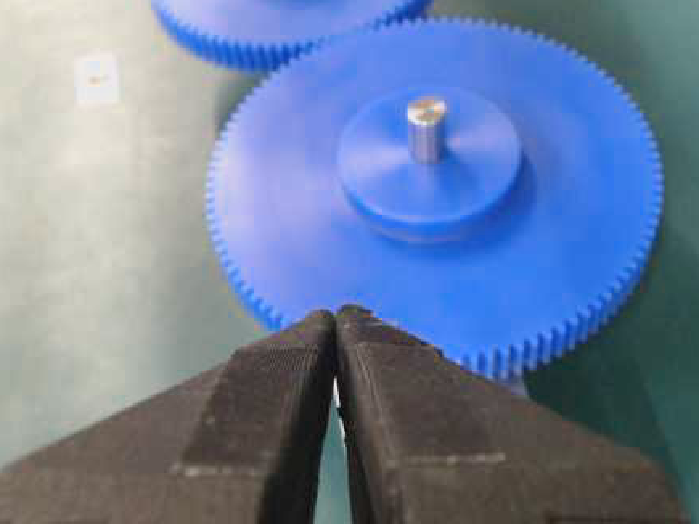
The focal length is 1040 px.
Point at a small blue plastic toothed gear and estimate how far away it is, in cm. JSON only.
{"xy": [502, 240], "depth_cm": 33.3}
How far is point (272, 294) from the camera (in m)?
0.331
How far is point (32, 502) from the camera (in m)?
0.078
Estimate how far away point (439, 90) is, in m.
0.355
